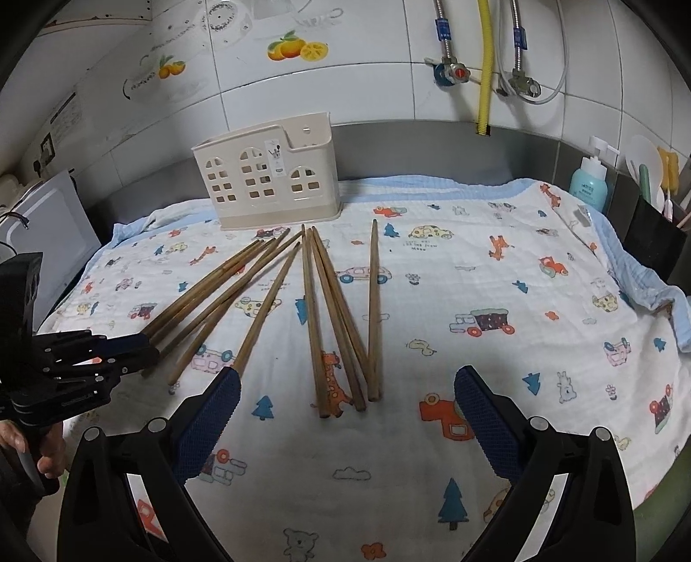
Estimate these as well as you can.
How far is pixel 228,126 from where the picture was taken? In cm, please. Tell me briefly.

From the lens, pixel 228,126 is about 40.0 cm away.

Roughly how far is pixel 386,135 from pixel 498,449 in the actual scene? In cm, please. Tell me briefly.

Measured in 3D, the distance from pixel 386,135 to pixel 498,449 is 44.2 cm.

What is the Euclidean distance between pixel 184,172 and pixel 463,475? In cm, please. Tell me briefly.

A straight line from pixel 184,172 to pixel 463,475 would be 59.3 cm long.

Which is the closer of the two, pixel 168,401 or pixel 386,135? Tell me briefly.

Comparing pixel 168,401 with pixel 386,135, the nearer to the camera is pixel 168,401.

